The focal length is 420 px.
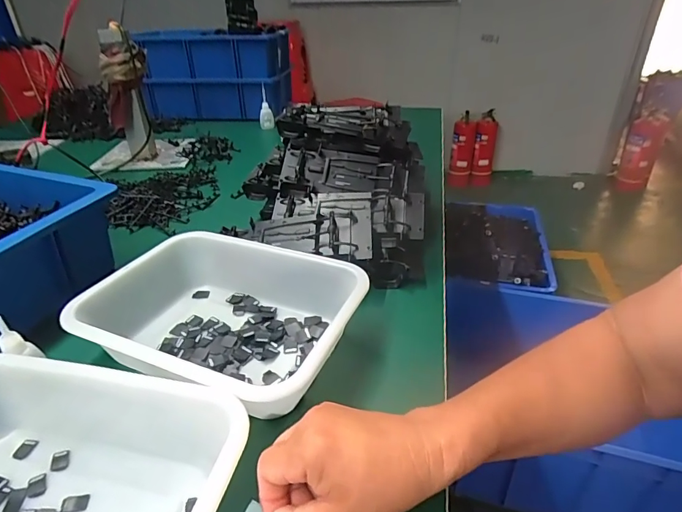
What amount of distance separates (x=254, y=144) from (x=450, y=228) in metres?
0.760

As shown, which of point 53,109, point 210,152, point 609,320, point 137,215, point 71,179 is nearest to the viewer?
point 609,320

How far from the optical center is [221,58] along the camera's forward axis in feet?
3.698

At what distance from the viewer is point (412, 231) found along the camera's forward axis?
1.701 feet

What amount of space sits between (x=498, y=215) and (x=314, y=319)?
1.366 m

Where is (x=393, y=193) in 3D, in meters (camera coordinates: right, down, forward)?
(0.068, -0.081, 0.555)

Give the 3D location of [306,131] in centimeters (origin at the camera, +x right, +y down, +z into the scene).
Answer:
(-5.1, -18.3, 62.5)

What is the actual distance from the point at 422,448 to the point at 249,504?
128 millimetres

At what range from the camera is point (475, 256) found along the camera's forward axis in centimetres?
135.2

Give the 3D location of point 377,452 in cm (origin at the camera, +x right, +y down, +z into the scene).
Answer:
(2.2, 11.7, 25.2)

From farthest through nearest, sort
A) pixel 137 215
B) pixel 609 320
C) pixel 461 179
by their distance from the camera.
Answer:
pixel 461 179 > pixel 137 215 > pixel 609 320

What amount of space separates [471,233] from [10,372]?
1.359 metres

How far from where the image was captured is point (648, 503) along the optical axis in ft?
2.730

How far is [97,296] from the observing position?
0.410 metres

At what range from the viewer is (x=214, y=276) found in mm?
495

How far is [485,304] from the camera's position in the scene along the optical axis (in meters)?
1.223

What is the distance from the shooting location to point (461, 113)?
2683 mm

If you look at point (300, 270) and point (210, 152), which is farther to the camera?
point (210, 152)

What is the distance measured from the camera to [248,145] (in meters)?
1.030

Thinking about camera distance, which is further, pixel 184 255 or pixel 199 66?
pixel 199 66

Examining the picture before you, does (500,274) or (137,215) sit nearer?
(137,215)

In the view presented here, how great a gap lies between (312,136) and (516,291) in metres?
0.879

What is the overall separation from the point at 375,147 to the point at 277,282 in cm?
25.5
